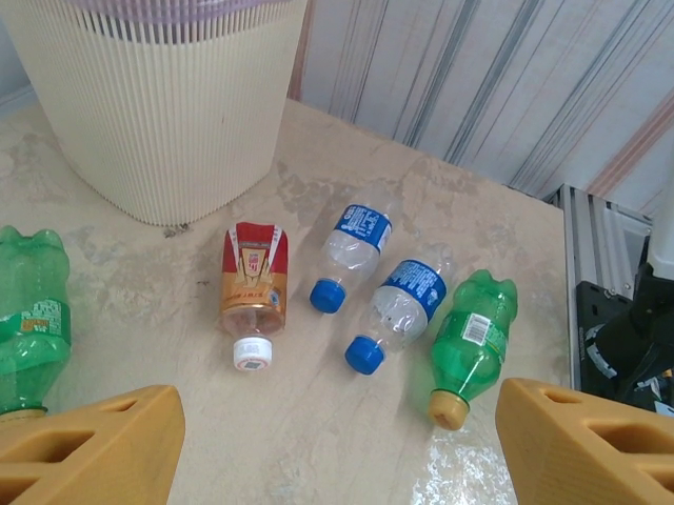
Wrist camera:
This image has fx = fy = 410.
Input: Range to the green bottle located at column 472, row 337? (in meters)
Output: 0.348 meters.
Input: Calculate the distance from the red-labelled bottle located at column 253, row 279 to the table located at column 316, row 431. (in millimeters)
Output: 134 millimeters.
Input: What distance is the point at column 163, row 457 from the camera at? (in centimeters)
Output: 8.5 centimeters.
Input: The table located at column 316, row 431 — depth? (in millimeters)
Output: 330 millimeters.
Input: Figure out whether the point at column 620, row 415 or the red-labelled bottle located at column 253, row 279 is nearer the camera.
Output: The point at column 620, row 415.
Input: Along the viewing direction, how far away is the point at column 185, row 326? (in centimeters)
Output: 36.4 centimeters.
